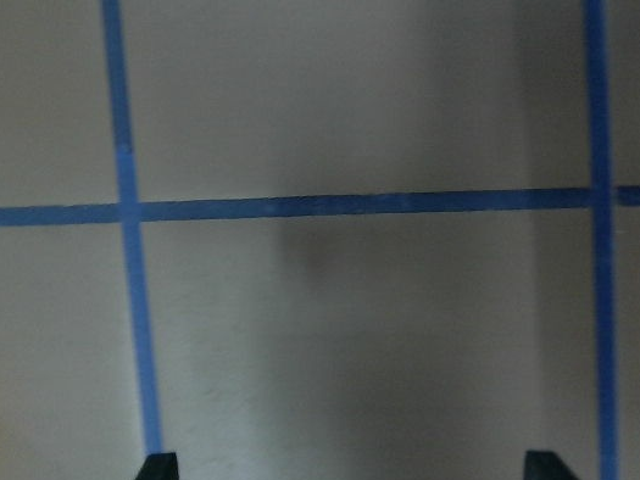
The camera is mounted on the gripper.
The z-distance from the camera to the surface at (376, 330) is 0.29 m.
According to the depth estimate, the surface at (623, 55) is 0.28 m from the camera.
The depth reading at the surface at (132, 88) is 0.29 m.
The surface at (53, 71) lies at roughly 0.29 m from the camera.
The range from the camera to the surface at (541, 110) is 0.28 m.
